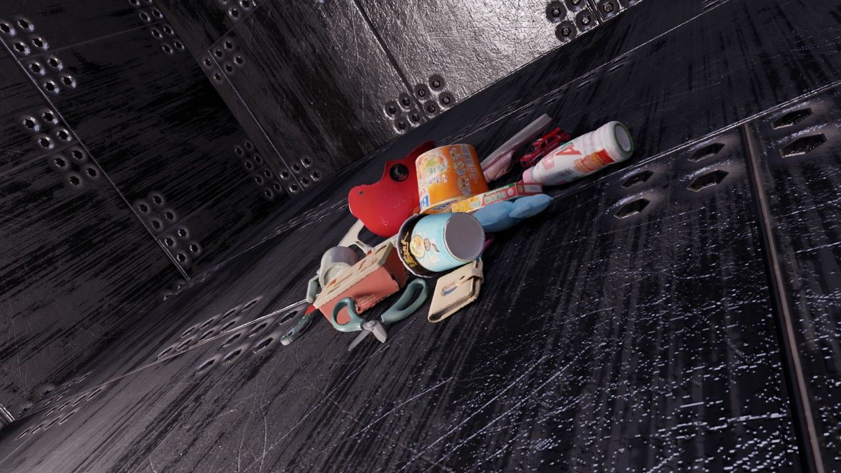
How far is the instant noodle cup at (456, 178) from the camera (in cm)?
119.1
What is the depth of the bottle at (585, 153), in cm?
104.4
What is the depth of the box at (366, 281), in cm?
107.2
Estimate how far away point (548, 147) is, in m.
1.250
